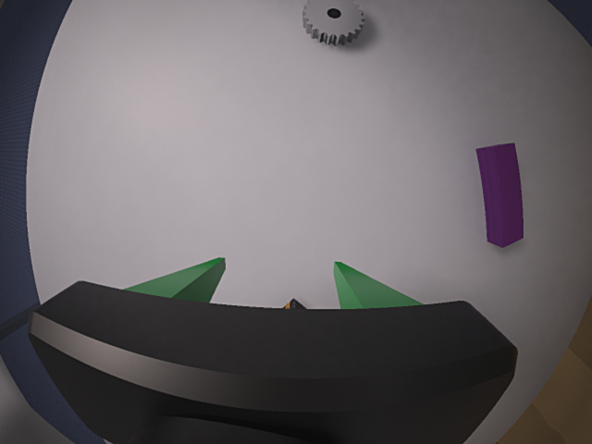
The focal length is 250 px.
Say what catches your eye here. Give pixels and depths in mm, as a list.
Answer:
- block (501,193): 183 mm
- gear (333,27): 172 mm

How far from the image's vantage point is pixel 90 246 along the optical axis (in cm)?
23.4

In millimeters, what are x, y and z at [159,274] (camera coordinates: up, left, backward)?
(-57, 148, -236)

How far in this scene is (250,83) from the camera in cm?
20.0

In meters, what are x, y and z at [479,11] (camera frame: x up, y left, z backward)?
(0.268, -0.234, -0.168)

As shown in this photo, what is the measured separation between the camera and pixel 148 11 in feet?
0.593

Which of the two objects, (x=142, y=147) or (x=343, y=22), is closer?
(x=343, y=22)

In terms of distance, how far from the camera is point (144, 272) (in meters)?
0.237

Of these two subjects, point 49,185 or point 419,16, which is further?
point 49,185

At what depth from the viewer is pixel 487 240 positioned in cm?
22.0

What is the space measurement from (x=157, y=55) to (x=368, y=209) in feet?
0.894

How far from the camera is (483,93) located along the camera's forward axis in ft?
0.628

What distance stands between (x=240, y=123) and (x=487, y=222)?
27.5cm

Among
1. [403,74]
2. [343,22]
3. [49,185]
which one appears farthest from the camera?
[49,185]

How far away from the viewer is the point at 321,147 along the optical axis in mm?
210

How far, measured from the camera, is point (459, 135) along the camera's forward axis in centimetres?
20.2

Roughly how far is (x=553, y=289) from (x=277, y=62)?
50.8 cm

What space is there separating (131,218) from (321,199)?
0.658ft
